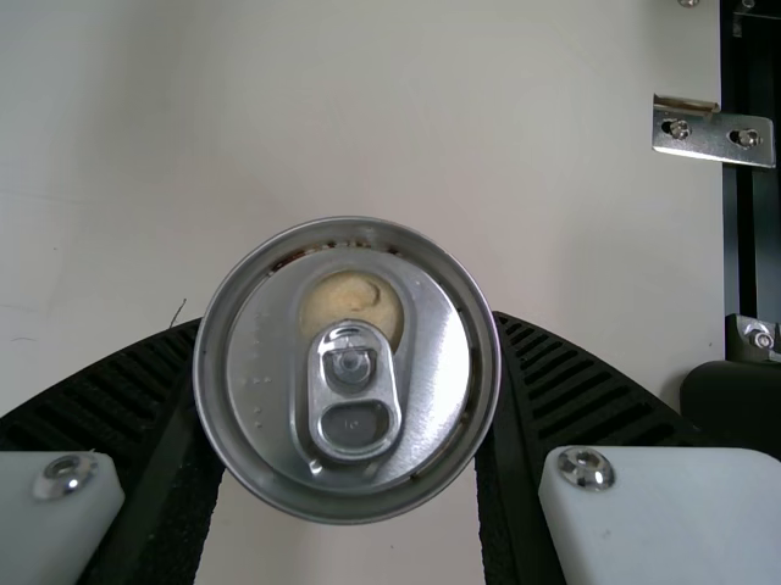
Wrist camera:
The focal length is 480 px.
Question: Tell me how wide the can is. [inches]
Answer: about 2.4 in

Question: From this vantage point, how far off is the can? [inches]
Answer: about 3.6 in

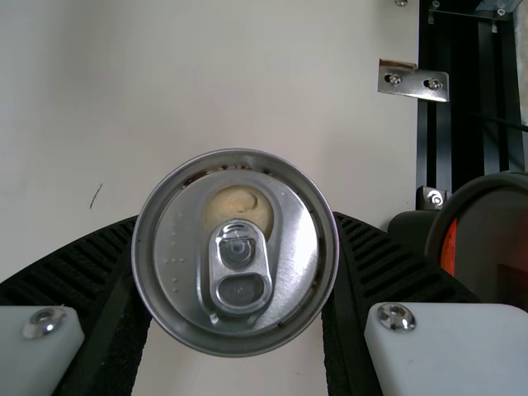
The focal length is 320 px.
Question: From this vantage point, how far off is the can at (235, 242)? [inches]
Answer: about 3.7 in

